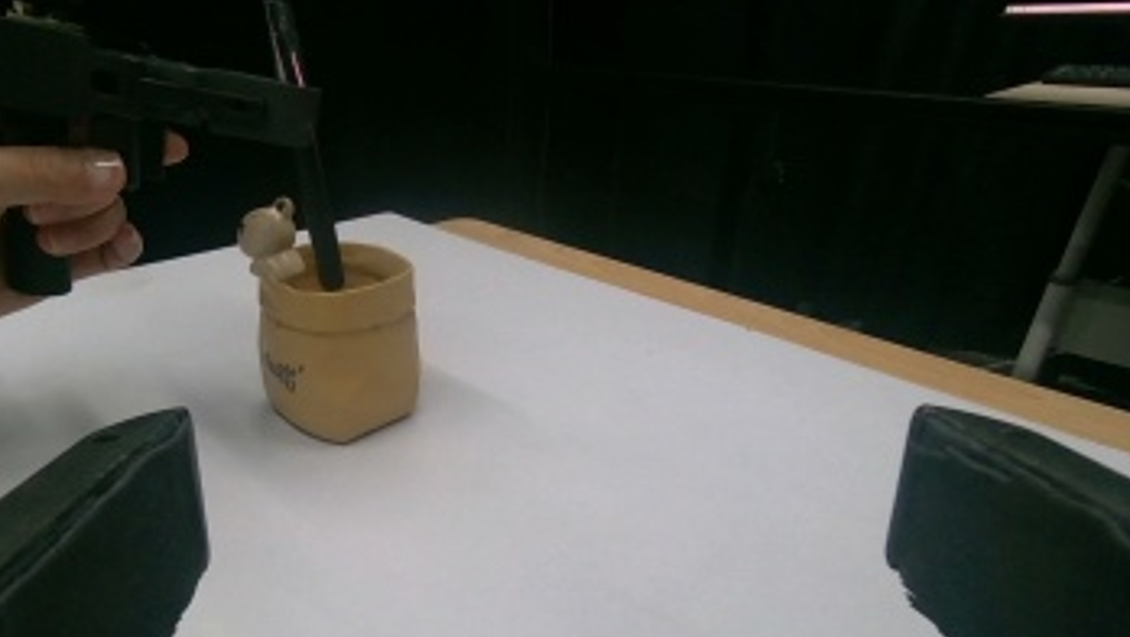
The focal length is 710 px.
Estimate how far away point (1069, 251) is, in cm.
131.0
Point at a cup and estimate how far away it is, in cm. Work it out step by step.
Position in the image: (339, 336)
Opposite edges: (262, 348), (418, 335)
Size in the image = √((418 − 262)² + (348 − 335)²) = 157 px
True size ≈ 7.4 cm
Depth = focal length × true size ÷ size in the image = 710 × 7.4 ÷ 157 = 33.5 cm
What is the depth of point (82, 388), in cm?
38.8
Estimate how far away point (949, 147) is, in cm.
170.1
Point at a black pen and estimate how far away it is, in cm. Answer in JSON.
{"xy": [310, 212], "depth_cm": 31.7}
